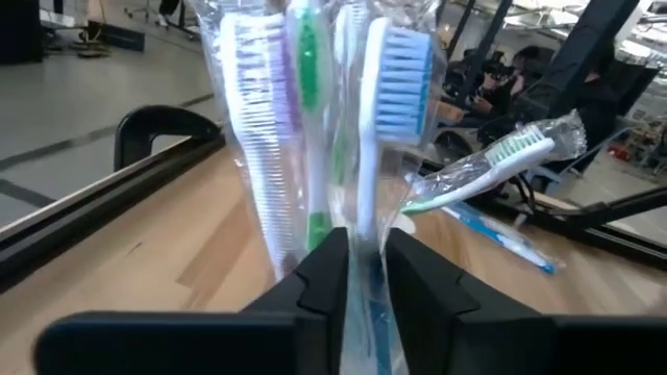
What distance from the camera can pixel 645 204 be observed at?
1.553 ft

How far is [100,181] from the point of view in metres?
0.264

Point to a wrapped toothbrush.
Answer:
(394, 94)

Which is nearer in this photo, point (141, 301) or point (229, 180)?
point (141, 301)

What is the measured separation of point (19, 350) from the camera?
0.159 metres

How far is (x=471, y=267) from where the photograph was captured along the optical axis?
1.141 ft

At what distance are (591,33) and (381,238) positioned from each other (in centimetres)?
45.6

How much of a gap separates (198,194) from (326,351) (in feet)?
0.951

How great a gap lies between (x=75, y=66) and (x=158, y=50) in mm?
1204

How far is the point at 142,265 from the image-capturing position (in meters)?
0.225

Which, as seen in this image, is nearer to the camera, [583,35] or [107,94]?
[583,35]

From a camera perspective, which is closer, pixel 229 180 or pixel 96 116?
pixel 229 180

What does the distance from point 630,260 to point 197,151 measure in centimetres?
62.3

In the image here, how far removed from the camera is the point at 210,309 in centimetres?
21.1

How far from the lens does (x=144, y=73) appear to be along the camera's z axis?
308.0cm

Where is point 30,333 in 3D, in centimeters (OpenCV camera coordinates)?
(-15.2, 7.1, 16.6)

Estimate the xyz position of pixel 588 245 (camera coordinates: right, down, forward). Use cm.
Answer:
(38.2, 8.3, 50.5)

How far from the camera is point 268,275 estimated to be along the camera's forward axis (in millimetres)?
251
